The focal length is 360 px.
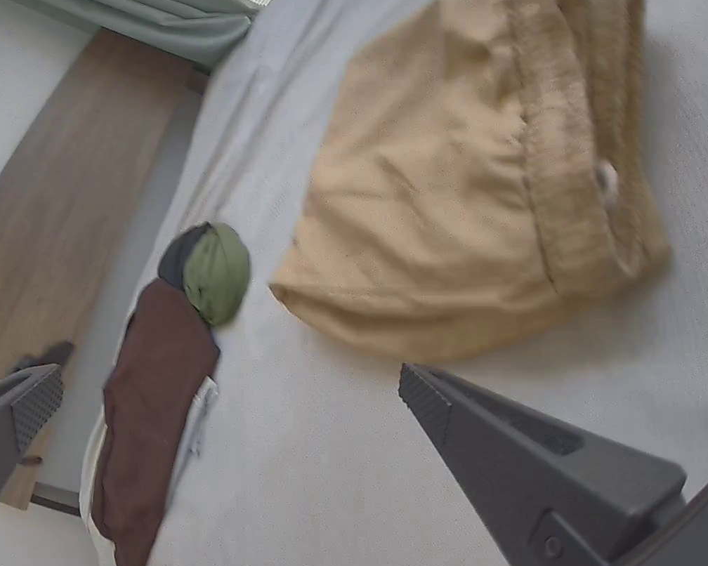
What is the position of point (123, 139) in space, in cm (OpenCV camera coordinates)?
(-67.9, -41.7, 88.0)

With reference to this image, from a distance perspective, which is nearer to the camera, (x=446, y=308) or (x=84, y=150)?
(x=446, y=308)

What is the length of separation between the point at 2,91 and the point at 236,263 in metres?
1.049

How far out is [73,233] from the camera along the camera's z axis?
0.757 metres

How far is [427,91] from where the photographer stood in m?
0.224

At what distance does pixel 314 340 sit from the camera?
302mm

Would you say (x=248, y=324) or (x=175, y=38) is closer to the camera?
(x=248, y=324)

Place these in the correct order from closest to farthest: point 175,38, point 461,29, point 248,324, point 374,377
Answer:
point 461,29 → point 374,377 → point 248,324 → point 175,38

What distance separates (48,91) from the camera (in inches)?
29.05

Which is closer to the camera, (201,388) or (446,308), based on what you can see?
(446,308)

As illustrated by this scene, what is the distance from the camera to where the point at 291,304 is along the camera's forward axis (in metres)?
0.278

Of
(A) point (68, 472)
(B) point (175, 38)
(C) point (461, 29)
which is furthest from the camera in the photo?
(B) point (175, 38)

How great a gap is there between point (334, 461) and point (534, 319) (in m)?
0.157

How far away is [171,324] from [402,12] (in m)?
0.478

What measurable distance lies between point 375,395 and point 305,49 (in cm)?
50.6

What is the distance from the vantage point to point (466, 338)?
0.632 feet

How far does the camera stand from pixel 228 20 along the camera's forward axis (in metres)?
0.902

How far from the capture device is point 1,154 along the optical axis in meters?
0.638

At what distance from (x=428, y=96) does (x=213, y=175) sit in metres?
0.532

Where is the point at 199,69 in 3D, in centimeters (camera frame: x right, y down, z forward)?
(-53.2, -77.3, 108.9)

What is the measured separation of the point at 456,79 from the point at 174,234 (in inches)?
25.65

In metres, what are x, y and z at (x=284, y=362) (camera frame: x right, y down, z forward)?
(-0.058, 0.070, 0.323)

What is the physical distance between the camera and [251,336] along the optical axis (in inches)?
14.85
